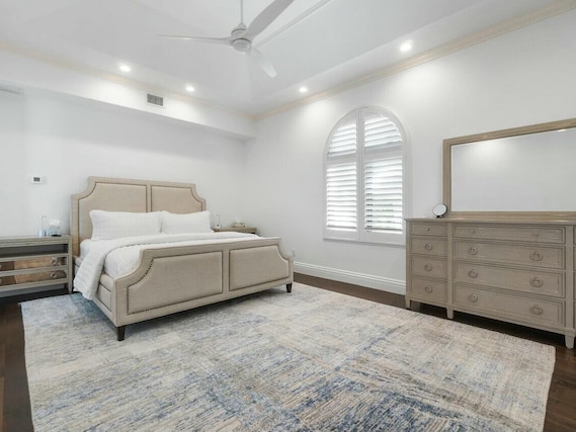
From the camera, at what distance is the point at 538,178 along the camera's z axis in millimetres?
2884

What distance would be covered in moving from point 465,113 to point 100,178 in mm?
4895

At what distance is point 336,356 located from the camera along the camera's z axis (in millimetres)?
2169

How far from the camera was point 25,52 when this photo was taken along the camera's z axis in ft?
11.0

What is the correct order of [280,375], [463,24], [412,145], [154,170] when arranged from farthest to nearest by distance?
1. [154,170]
2. [412,145]
3. [463,24]
4. [280,375]

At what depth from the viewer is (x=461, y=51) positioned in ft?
11.0

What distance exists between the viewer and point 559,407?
167 cm

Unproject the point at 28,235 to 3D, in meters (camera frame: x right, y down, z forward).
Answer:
(-3.43, 0.26, 3.70)

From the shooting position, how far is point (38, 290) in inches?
150

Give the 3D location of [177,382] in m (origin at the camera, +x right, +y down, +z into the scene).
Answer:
(-0.70, 1.05, 1.80)

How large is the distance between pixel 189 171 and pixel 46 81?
2.33 metres

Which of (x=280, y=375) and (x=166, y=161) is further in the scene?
(x=166, y=161)

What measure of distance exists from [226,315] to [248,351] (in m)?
0.85

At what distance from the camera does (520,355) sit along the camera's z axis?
88.7 inches

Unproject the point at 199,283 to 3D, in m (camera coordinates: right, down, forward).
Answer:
(-0.90, 0.69, 2.93)

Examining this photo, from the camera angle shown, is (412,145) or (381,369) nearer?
(381,369)

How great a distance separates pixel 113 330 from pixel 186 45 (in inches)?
136

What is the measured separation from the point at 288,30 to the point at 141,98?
7.84ft

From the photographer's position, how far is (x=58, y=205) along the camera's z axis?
3954 mm

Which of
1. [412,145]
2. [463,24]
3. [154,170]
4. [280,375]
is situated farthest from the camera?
[154,170]

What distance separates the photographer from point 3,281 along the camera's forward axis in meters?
3.20

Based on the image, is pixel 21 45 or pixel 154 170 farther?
pixel 154 170

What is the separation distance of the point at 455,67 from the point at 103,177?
16.1 feet
